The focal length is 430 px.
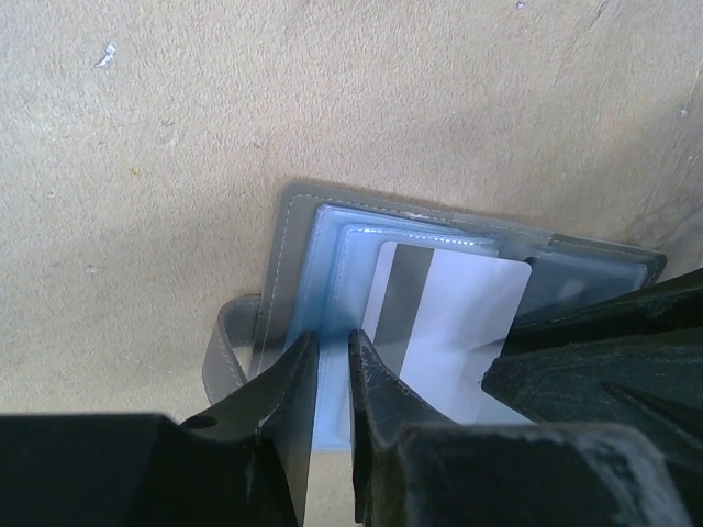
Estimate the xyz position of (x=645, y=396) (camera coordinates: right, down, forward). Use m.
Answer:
(0.080, 0.036, 0.118)

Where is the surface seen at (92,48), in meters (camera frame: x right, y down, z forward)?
(-0.067, -0.055, 0.107)

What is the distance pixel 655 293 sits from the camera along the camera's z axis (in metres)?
0.14

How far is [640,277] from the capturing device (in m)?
0.17

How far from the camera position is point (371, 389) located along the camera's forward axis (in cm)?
9.1

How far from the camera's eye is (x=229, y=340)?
140 mm

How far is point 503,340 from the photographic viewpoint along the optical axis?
160mm

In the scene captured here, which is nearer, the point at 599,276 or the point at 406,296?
the point at 406,296

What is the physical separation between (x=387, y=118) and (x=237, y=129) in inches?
1.77

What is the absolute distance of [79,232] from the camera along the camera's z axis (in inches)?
4.90

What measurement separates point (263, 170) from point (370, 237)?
3.9 centimetres

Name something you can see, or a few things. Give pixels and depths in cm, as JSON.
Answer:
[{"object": "white credit card", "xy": [450, 318], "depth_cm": 15.4}]

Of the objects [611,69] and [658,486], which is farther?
[611,69]

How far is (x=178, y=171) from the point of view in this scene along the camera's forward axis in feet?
0.41

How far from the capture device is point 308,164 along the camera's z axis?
0.433 feet

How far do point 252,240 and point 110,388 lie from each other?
0.07 m

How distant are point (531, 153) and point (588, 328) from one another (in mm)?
64

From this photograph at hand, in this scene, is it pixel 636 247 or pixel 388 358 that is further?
pixel 636 247
